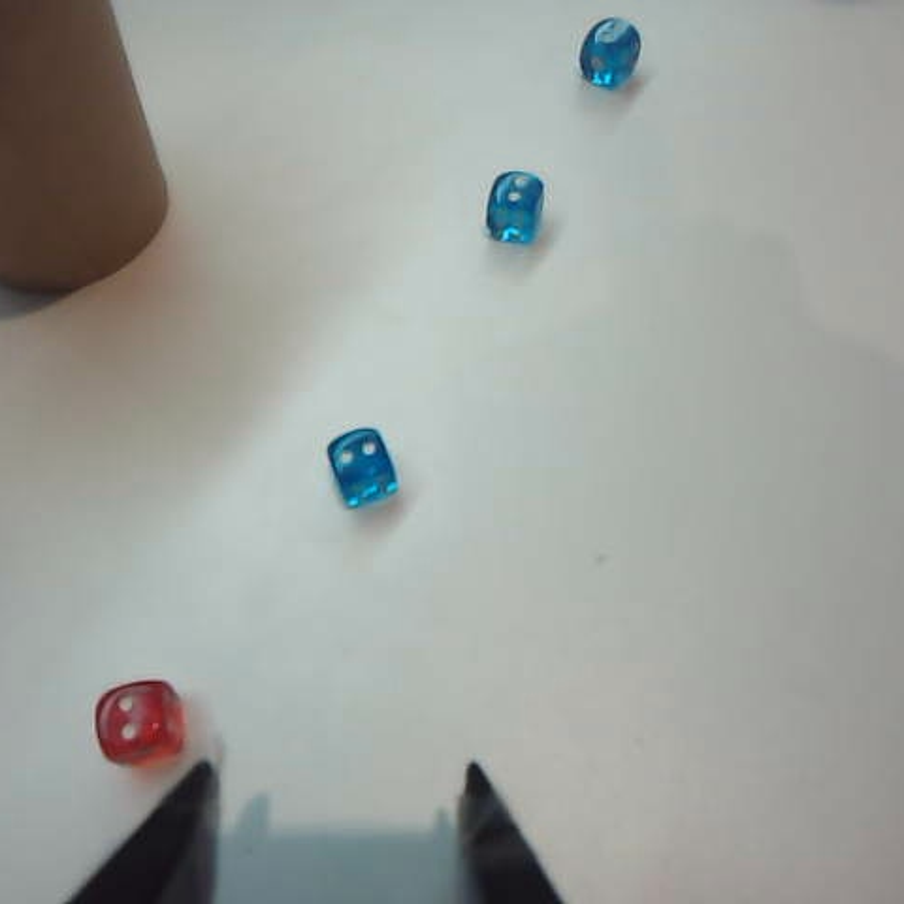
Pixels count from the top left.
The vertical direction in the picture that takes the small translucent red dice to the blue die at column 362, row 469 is up.
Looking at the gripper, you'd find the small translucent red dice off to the left in this shot.
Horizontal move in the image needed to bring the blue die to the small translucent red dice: left.
